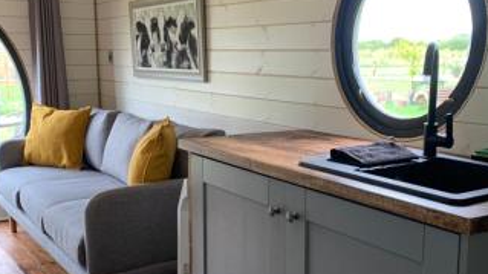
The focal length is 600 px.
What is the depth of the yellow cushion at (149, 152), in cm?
304.7
